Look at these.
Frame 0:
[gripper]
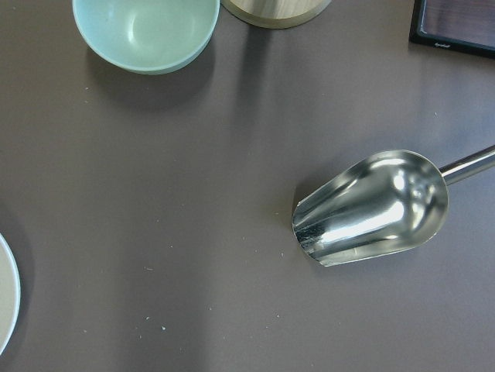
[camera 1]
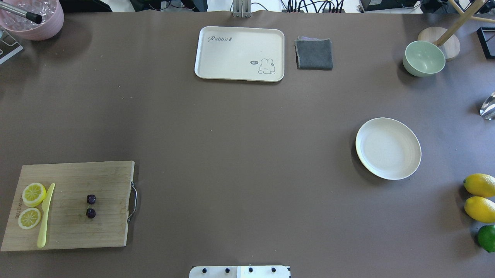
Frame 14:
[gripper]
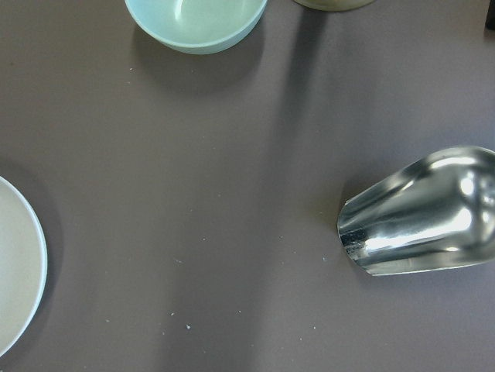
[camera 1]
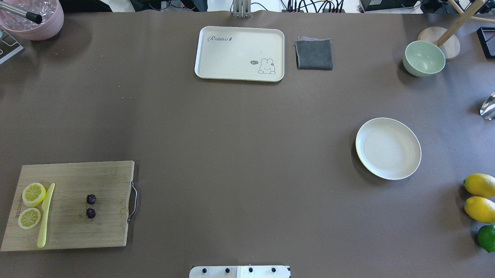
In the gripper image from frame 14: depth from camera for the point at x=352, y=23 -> 35.9 cm
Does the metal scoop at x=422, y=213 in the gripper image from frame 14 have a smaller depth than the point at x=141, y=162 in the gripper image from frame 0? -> yes
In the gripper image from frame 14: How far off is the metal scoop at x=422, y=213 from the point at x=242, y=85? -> 20.9 cm
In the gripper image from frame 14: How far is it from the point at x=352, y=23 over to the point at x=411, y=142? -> 13.3 cm
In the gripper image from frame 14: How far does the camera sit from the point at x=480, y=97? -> 34.2 cm
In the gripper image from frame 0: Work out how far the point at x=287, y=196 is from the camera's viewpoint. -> 38.3 cm
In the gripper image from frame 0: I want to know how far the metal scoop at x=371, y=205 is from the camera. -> 36.8 cm
